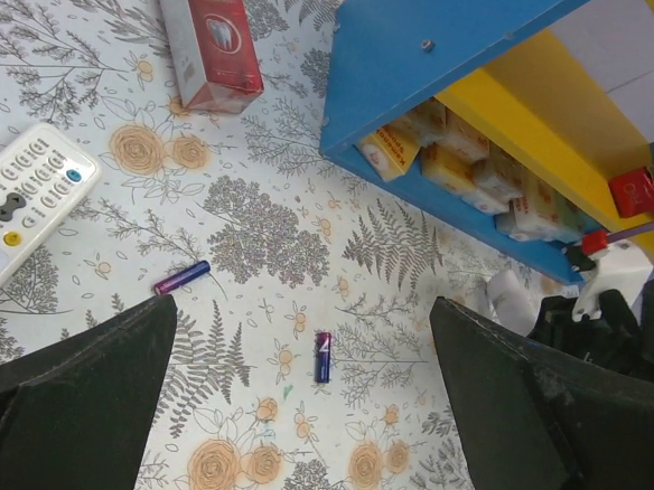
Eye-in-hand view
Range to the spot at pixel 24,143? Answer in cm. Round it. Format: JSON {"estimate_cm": 25}
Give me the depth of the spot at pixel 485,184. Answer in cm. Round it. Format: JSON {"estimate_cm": 52}
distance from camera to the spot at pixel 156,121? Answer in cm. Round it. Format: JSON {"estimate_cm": 33}
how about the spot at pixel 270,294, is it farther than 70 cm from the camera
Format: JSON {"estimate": false}
